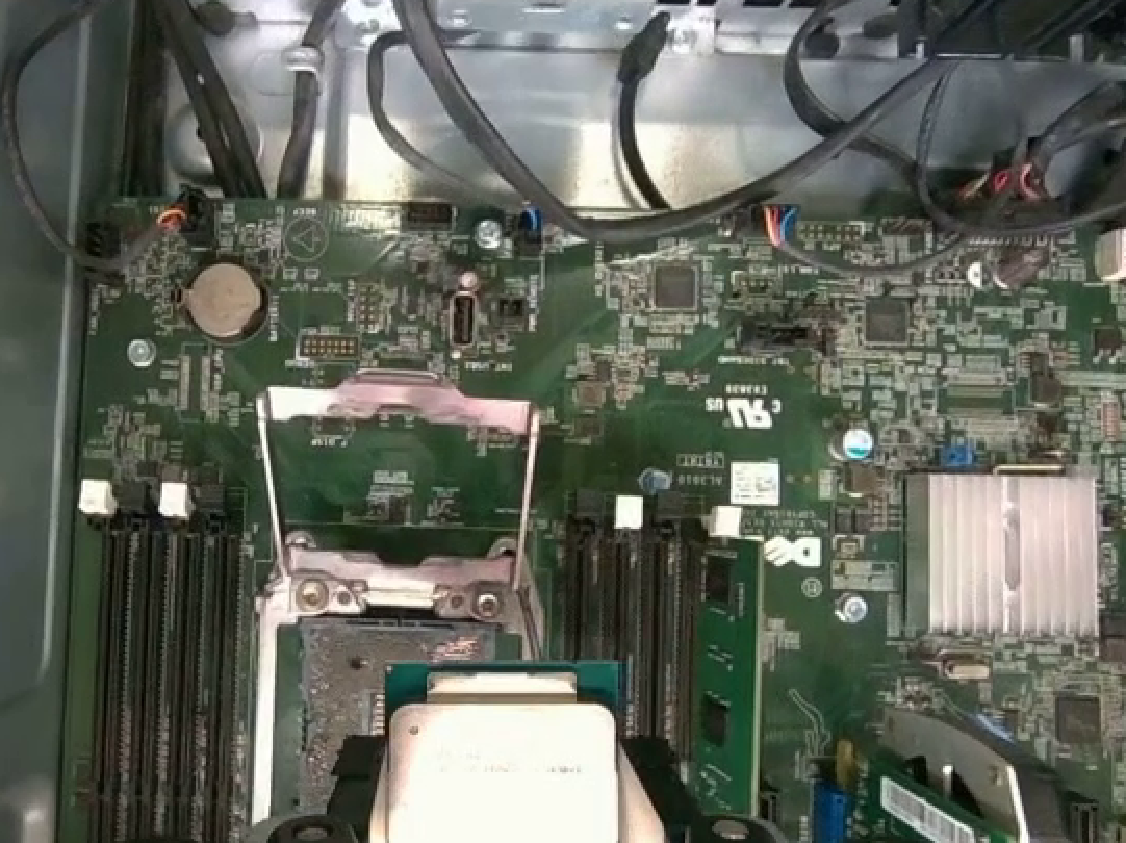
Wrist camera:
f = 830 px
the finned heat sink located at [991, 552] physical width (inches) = 1.8
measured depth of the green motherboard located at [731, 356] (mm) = 225
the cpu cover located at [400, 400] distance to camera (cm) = 22.3
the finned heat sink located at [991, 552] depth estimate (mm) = 209
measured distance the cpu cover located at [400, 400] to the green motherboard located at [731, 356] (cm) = 9.1
